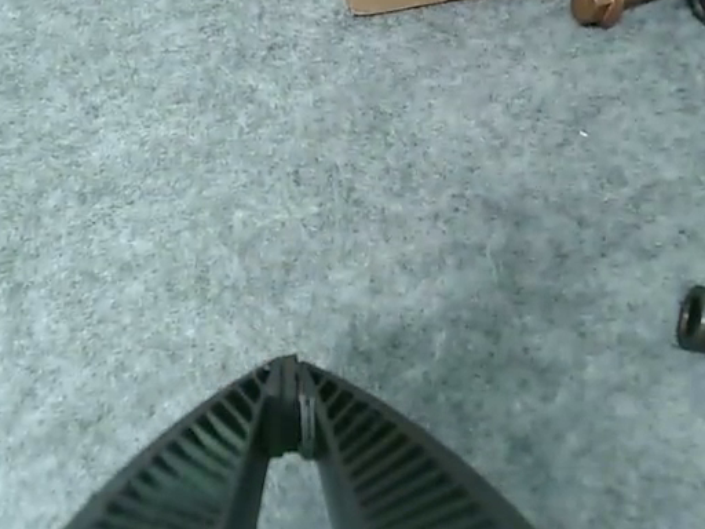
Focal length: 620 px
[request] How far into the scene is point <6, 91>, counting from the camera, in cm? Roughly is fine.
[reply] About 24 centimeters
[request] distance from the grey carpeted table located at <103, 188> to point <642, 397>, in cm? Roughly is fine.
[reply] About 18 centimeters
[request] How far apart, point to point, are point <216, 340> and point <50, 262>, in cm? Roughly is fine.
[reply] About 7 centimeters
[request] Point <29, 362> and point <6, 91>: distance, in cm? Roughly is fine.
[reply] About 12 centimeters
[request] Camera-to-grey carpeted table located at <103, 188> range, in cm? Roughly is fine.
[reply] About 22 centimeters
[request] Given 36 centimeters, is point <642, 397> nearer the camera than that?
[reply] Yep
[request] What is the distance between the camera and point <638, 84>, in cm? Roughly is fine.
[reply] About 22 centimeters
